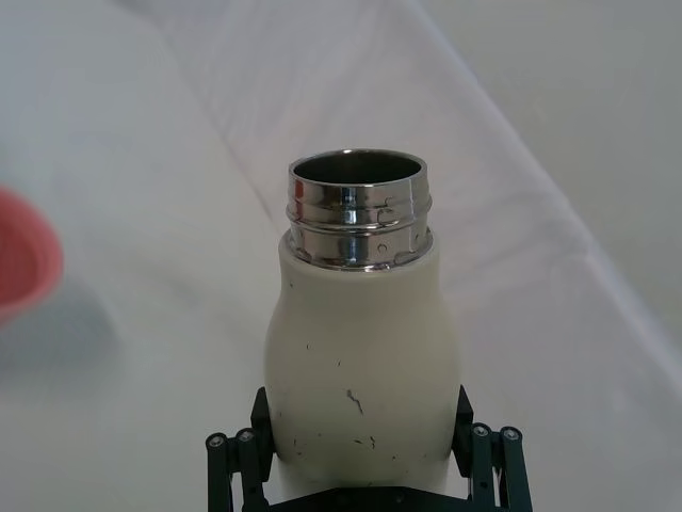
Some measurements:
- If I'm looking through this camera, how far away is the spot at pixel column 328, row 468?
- 0.134 metres
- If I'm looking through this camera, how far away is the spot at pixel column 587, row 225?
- 0.411 metres
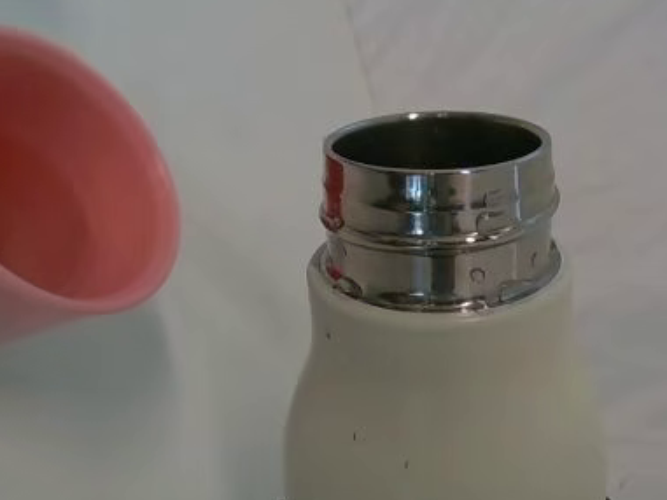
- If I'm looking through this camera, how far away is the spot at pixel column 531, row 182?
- 0.111 metres
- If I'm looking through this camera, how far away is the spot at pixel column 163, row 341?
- 0.281 metres
